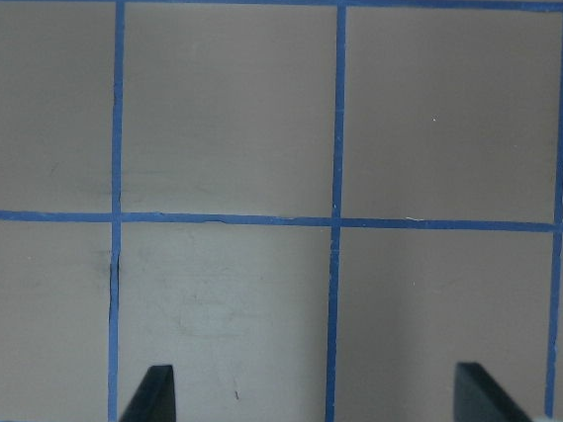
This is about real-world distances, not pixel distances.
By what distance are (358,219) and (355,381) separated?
7.03 inches

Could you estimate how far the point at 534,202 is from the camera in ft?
1.64

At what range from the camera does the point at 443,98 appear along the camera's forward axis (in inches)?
19.51

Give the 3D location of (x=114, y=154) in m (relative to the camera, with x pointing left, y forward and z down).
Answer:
(0.183, 0.499, -0.062)

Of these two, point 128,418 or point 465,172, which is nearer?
point 128,418

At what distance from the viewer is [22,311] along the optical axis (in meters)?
0.50

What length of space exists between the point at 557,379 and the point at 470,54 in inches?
14.46

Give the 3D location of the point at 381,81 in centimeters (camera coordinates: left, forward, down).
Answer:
(-10.8, 49.5, -14.0)

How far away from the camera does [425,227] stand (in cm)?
50.0

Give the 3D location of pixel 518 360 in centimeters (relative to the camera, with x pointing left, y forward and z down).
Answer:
(-26.0, 50.4, 16.4)

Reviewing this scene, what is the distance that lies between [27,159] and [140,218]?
5.52 inches

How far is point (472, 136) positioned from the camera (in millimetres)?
497

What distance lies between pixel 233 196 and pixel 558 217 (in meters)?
0.35

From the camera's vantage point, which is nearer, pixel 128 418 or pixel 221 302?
pixel 128 418

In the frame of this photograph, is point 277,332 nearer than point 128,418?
No

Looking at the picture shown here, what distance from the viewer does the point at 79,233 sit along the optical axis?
1.645ft

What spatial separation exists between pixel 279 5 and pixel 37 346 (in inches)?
18.12

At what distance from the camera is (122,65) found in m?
0.50

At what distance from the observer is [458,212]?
1.638ft

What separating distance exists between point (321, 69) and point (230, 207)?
17.9 centimetres

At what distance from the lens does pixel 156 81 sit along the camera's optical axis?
1.628ft
